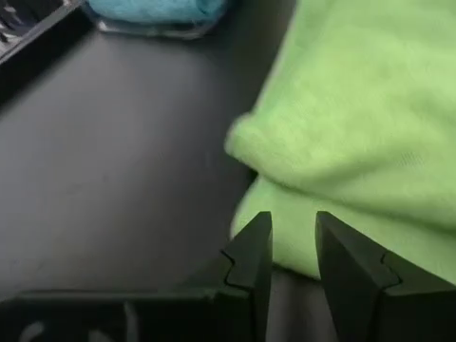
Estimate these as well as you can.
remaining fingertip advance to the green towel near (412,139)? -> approximately 0.053 m
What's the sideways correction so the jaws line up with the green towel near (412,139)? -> right 0.062 m
